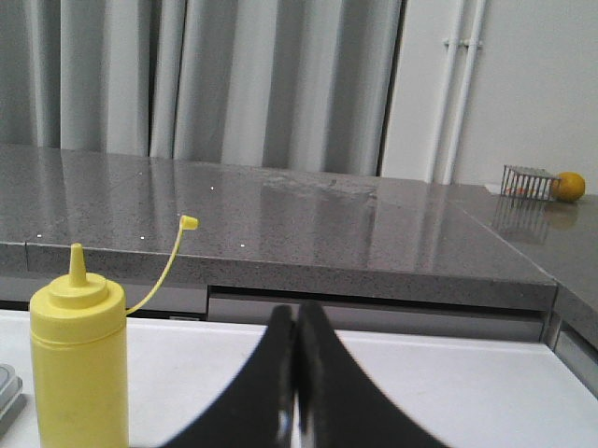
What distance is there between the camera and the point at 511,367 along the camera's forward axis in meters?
0.571

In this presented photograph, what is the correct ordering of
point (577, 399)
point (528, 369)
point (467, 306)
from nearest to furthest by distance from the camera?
point (577, 399) → point (528, 369) → point (467, 306)

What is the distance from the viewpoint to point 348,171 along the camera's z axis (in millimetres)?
1222

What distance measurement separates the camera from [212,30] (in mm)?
1116

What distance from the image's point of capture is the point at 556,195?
108.6 centimetres

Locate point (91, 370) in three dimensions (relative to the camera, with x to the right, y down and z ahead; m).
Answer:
(-0.140, 0.107, 0.316)

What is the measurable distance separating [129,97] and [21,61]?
283mm

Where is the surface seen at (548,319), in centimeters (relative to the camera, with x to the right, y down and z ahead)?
(33.8, 14.3, 62.0)

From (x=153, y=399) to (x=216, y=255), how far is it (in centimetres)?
18.7

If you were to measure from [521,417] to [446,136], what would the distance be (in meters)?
0.789

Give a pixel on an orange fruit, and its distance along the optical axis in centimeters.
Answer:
(567, 187), 106.6 centimeters

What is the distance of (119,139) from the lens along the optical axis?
116.8 centimetres

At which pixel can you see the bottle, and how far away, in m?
(79,358), 0.310 m

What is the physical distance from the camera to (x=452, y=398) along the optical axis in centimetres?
50.5

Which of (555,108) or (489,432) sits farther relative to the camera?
(555,108)

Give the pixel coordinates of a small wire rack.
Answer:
(528,182)

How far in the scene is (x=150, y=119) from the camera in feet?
3.839

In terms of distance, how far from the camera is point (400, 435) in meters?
0.063

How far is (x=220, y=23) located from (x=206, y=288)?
2.492 ft

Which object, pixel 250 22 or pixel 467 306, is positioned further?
pixel 250 22
